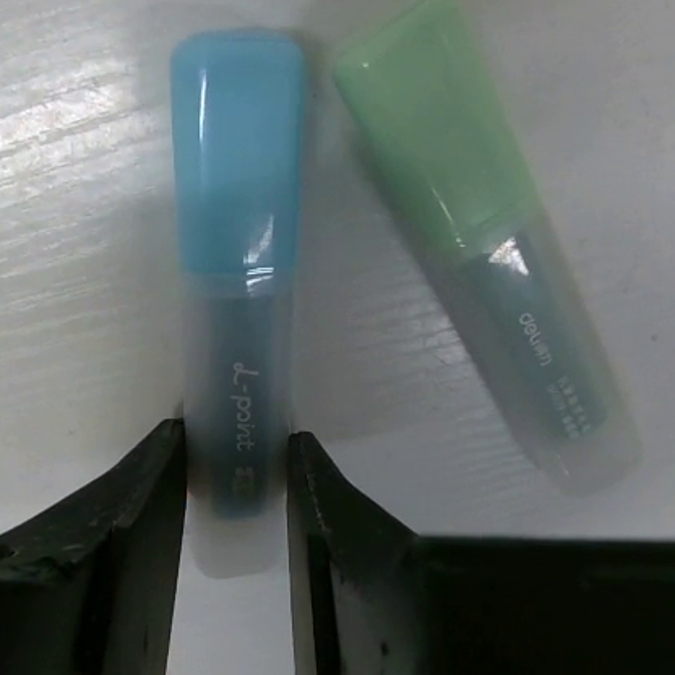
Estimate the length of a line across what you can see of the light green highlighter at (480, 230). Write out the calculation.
Real size ~ 2.5 cm
Edges: (421, 257), (541, 203)
Size in pixels = sqrt((541 - 421)**2 + (257 - 203)**2) = 132 px
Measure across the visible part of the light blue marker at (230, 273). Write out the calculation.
Real size ~ 2.1 cm
Edges: (184, 273), (292, 273)
Size in pixels = 292 - 184 = 108 px
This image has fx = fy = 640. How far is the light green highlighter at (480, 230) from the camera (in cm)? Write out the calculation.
Distance from the camera = focal length * real size / size in pixels = 640 * 2.5 / 132 = 12.1 cm
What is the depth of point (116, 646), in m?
0.081
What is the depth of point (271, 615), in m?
0.176
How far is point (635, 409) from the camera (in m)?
0.157
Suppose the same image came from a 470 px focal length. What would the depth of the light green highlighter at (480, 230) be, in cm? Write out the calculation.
Distance from the camera = focal length * real size / size in pixels = 470 * 2.5 / 132 = 8.9 cm
